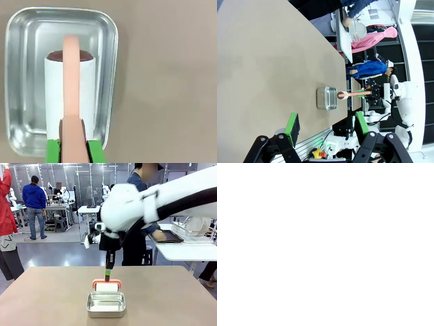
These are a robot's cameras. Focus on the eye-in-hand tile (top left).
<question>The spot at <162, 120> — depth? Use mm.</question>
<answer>374</answer>
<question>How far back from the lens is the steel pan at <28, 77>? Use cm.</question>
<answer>33.1</answer>
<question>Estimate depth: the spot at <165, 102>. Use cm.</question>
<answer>36.8</answer>
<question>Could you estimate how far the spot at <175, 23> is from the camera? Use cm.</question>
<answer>34.6</answer>
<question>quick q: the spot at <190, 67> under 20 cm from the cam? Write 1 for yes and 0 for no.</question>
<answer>0</answer>
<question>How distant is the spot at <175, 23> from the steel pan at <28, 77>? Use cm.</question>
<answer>22.3</answer>
